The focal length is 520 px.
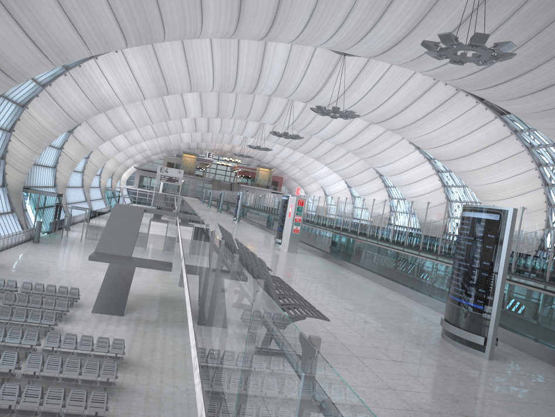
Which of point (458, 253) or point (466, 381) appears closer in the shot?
point (466, 381)

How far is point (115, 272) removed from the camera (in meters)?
28.4

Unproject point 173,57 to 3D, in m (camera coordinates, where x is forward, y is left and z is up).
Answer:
(41.35, 8.26, 12.00)

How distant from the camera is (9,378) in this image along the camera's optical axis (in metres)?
15.7

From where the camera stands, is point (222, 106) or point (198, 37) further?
point (222, 106)

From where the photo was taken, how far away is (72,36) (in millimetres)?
26169

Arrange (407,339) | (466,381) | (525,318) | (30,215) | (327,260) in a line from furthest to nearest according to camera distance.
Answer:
(30,215) > (327,260) > (525,318) > (407,339) > (466,381)

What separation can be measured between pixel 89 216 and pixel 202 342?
4792 centimetres

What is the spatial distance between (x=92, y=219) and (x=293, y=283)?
141 feet

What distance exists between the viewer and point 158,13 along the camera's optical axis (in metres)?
26.5

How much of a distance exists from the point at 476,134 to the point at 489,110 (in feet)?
10.8

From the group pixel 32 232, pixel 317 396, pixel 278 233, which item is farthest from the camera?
pixel 32 232

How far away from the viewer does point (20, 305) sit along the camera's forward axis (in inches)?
872

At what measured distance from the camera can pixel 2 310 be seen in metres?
20.0

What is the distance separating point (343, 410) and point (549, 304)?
689 cm

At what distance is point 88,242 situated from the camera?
4928 cm

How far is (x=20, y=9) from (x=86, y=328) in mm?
14514

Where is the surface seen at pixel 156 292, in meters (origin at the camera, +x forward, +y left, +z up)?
(31.86, 7.37, -5.08)

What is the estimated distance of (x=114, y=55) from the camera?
3978 cm

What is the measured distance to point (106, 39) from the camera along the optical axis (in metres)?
27.6

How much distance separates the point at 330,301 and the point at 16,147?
40738 mm

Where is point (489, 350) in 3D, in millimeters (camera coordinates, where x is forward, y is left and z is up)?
(6364, -2592, -1730)

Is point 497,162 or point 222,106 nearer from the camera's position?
point 497,162
